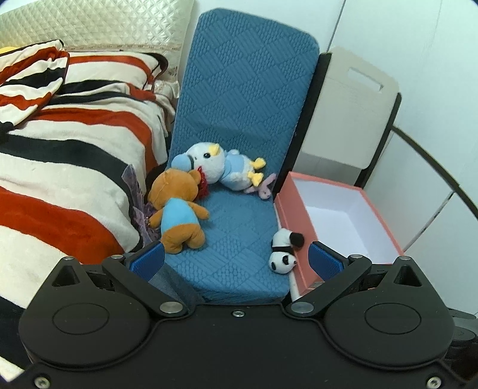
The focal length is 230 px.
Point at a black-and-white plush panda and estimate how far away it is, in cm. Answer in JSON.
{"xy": [283, 259], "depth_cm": 50.7}
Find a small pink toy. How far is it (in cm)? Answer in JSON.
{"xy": [264, 192], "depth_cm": 72.3}
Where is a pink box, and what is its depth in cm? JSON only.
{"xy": [336, 214], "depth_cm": 77.0}
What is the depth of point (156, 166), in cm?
71.5
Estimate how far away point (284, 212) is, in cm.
65.9
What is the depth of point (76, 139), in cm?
44.1
